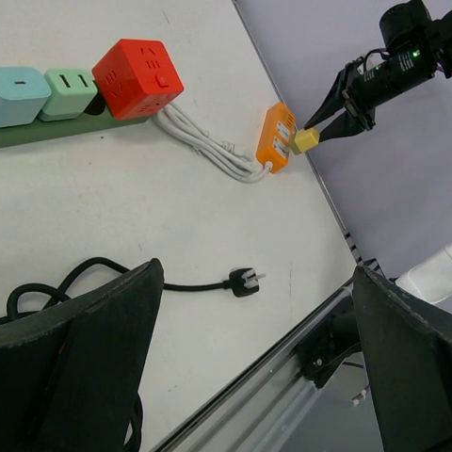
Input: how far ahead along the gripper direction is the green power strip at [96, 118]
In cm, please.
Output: 25.2 centimetres
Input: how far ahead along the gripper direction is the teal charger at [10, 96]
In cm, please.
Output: 17.0 centimetres
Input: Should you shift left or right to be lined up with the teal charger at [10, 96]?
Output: left
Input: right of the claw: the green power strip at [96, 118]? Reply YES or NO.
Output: NO
